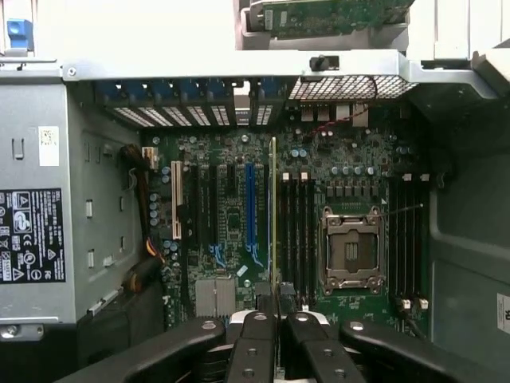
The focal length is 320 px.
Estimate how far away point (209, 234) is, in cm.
35.9
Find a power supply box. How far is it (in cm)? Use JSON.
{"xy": [96, 239], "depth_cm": 25.0}
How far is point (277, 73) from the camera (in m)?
0.207
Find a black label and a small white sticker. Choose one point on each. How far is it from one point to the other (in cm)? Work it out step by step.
Black label: pixel (31, 236), depth ≈ 21.1 cm
Small white sticker: pixel (49, 146), depth ≈ 21.0 cm
Gap across the image ≈ 6.2 cm
Depth gap = 21.1 - 21.0 = 0.1 cm
Straight-line distance = √(gap across the image² + depth gap²) = √(6.2² + 0.1²) = 6.2 cm
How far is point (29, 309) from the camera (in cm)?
21.3
